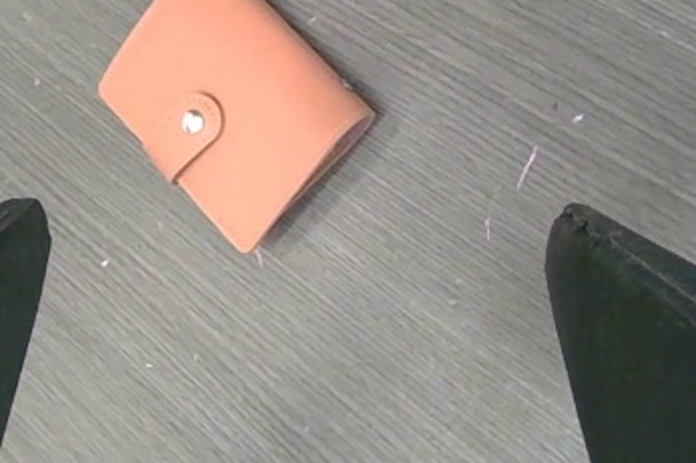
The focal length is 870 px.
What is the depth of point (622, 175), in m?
0.30
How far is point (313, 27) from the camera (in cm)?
35.7
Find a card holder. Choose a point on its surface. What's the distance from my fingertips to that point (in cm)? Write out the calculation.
Where the fingertips would meet: at (288, 222), depth ~ 14.9 cm
Card holder: at (249, 117), depth ~ 34.3 cm
Forward = object depth - fingertip depth = 34.3 - 14.9 = 19.4 cm
Right of the fingertips ~ -1.9 cm
Down from the fingertips ~ -1.8 cm
Straight-line distance = sqrt(forward**2 + right**2 + down**2) = sqrt(19.4**2 + (-1.9)**2 + (-1.8)**2) = 19.6 cm
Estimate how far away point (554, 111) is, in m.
0.31
